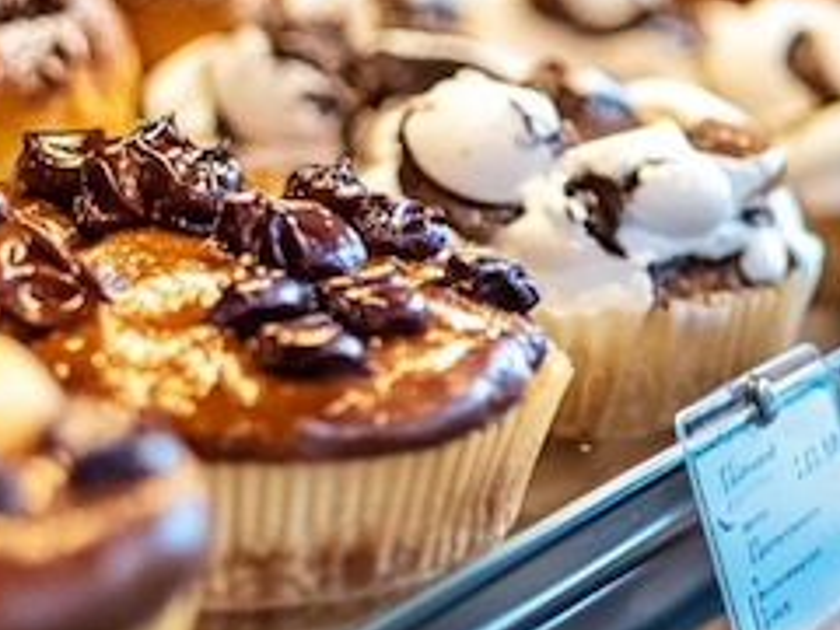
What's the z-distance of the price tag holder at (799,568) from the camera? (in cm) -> About 62.1cm.
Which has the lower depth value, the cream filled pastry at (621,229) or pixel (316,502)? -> Pixel (316,502).
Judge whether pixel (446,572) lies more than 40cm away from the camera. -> Yes.
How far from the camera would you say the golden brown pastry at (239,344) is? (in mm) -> About 579mm.
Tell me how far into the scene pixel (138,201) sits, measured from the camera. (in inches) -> About 24.0in.
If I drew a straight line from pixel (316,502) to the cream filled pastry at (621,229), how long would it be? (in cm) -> About 10.2cm.
